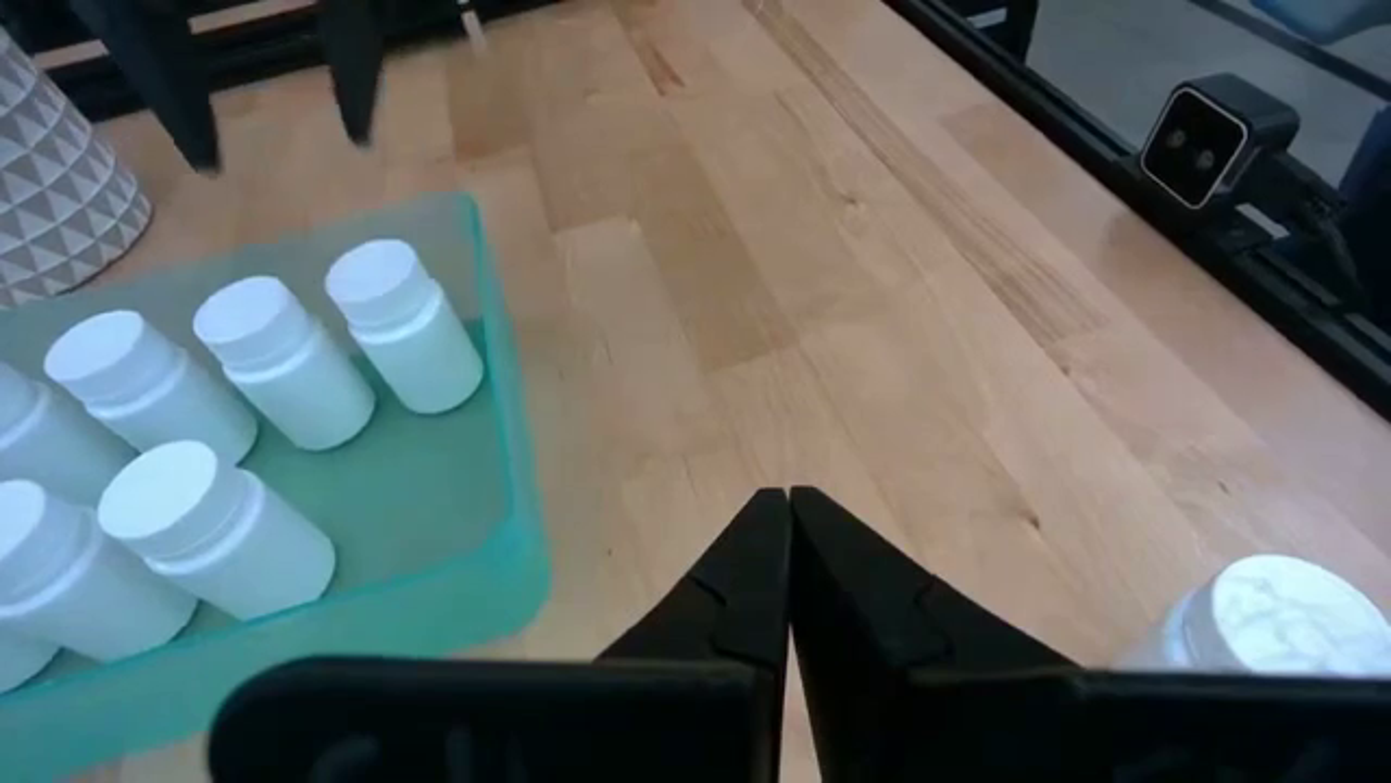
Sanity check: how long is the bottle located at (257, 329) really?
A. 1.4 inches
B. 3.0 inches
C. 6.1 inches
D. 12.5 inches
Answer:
B
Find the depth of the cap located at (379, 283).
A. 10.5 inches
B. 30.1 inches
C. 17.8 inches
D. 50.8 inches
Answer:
A
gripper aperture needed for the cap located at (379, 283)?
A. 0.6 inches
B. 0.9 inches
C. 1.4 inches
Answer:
C
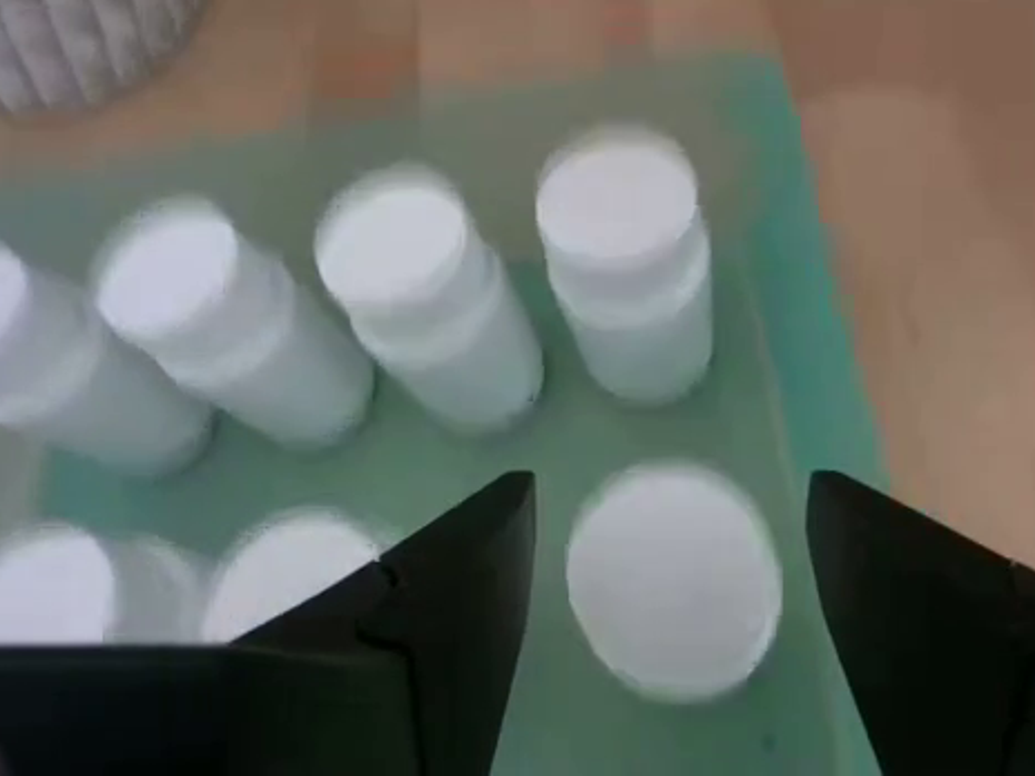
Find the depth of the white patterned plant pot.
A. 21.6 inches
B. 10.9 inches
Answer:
B
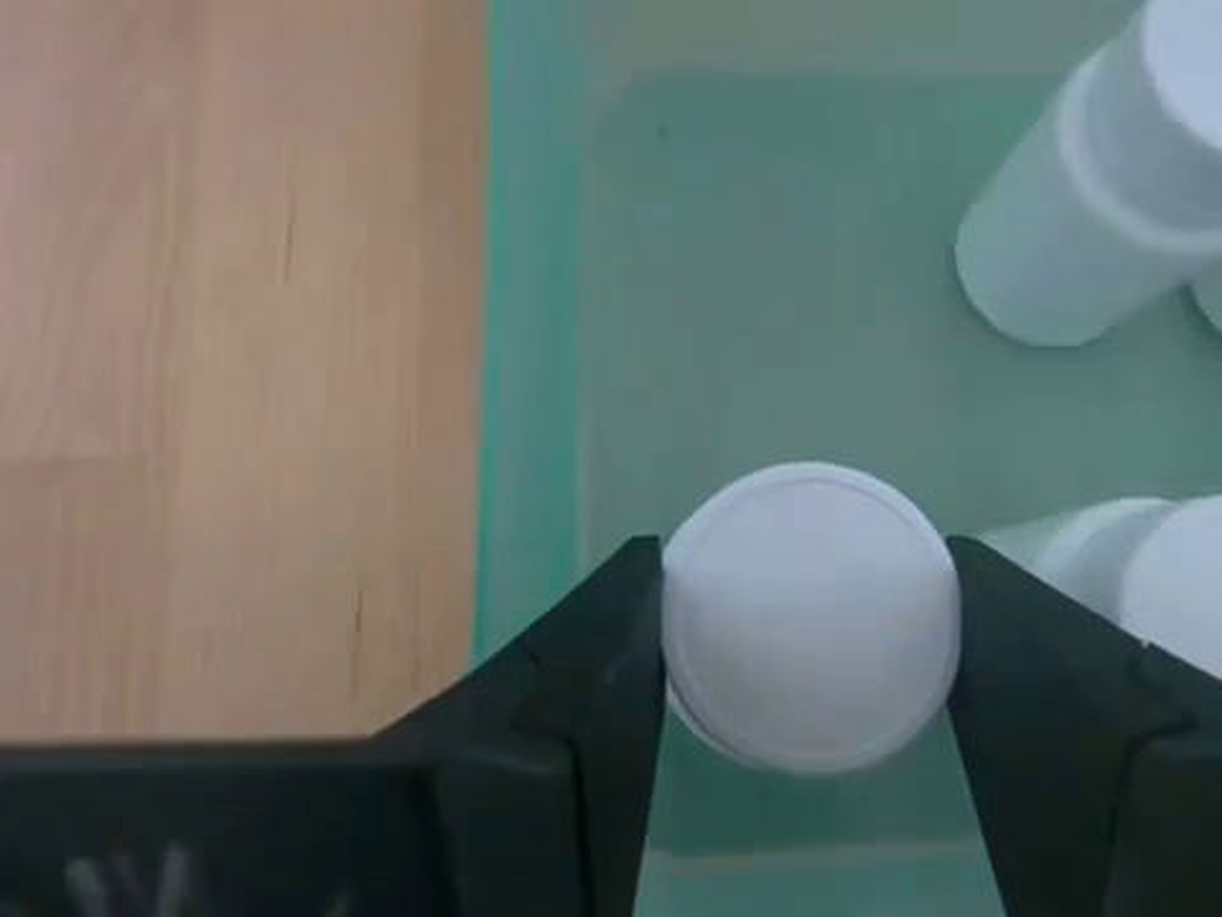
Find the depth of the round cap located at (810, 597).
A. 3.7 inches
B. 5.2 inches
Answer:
A
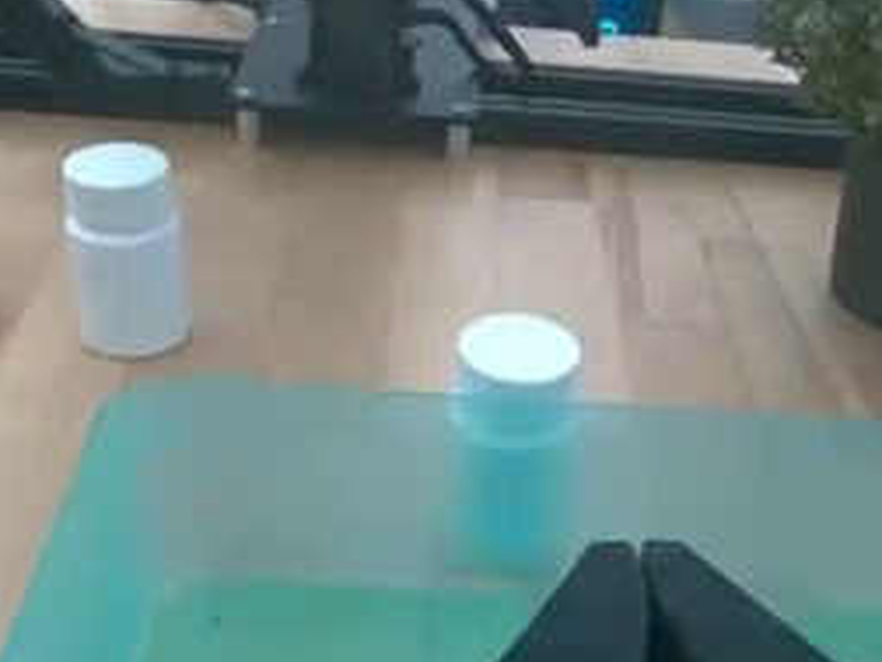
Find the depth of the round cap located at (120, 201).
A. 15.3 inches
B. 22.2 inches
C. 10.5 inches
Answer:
A
